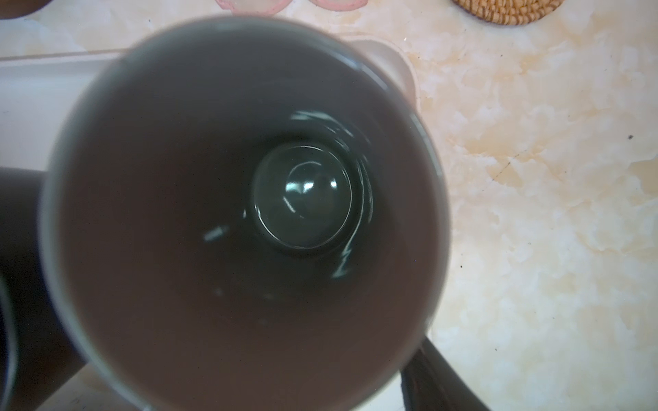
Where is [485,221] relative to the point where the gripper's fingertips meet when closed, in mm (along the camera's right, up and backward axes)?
(111, 34, -70)

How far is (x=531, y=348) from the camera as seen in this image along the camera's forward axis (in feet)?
0.563

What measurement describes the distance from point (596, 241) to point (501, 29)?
6.25 inches

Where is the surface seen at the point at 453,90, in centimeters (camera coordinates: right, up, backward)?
(8.3, 6.8, -15.9)

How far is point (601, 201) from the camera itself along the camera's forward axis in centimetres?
16.7

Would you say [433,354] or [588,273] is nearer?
[433,354]

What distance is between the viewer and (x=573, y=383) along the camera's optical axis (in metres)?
0.174

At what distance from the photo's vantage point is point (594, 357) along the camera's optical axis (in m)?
0.174

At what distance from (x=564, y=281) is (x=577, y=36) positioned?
0.163m

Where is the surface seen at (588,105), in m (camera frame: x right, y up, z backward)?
(0.182, 0.060, -0.162)

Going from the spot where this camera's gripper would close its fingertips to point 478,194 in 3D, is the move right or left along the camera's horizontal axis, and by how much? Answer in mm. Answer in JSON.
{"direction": "right", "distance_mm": 105}

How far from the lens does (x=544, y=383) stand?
0.173 meters

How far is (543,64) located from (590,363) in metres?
0.211

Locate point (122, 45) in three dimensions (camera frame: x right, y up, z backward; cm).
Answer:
(-13.8, 9.3, -15.1)

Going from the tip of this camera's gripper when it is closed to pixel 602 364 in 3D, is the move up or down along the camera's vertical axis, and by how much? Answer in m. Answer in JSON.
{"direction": "down", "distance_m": 0.069}

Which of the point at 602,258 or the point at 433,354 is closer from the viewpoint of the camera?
the point at 433,354

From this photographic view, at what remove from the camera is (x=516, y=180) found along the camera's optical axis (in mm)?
164

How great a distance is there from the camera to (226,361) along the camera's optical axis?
67mm

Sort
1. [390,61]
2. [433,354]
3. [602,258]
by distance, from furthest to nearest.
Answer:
[602,258], [390,61], [433,354]

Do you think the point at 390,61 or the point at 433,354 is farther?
the point at 390,61

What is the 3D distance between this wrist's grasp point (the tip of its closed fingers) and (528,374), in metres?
0.183

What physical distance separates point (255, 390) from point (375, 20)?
19.1 centimetres

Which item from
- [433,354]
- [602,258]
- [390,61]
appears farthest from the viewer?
[602,258]

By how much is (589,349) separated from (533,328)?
0.156 feet

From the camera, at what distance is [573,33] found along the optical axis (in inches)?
6.26

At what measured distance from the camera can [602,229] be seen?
0.168 m

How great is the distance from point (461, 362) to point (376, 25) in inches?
9.17
